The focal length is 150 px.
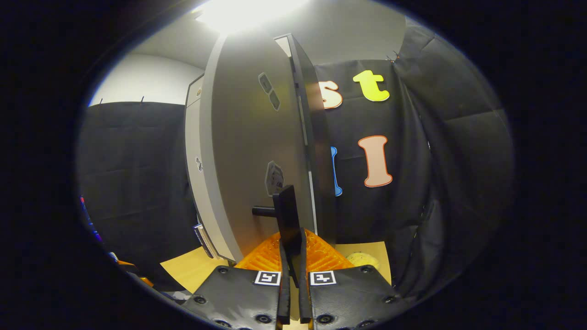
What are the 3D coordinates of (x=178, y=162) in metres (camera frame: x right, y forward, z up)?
(-1.108, 1.081, 0.061)

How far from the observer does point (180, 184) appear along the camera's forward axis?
1.05 meters

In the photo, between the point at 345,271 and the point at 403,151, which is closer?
the point at 345,271

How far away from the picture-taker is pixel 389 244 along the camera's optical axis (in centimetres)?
68.3

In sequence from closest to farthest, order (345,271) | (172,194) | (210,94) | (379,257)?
(345,271) → (210,94) → (379,257) → (172,194)

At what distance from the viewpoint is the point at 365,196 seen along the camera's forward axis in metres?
0.72

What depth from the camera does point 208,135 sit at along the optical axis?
0.10m

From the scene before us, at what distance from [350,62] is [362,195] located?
0.98 metres

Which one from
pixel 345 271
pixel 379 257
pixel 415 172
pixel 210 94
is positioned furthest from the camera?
pixel 415 172

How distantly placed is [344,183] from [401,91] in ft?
2.47

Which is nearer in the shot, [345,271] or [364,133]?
[345,271]

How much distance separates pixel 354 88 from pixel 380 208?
0.81 metres

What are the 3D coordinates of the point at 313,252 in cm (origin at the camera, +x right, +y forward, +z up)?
(1.4, 8.9, -6.9)

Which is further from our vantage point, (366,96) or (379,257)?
(366,96)

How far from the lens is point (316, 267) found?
0.233 ft

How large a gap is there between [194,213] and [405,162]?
1.67 meters

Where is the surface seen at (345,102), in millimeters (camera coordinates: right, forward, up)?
(284, 716, 419)

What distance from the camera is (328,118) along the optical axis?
740 millimetres

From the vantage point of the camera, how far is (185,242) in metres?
0.99

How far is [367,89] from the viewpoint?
2.220 feet

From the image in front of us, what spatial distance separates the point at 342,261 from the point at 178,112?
1978 mm

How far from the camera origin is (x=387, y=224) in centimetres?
70.1

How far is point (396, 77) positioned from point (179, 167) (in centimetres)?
192.2
